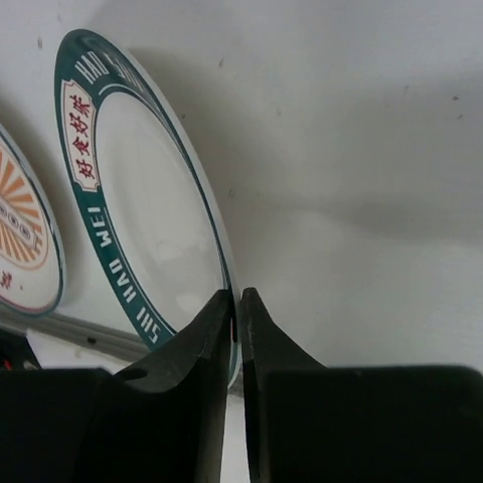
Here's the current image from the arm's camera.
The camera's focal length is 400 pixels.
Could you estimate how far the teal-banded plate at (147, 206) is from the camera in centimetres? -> 22.1
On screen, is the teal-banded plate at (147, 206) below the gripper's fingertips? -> no
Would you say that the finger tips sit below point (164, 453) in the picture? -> no
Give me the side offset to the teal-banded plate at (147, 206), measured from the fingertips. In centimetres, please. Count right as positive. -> -5.2
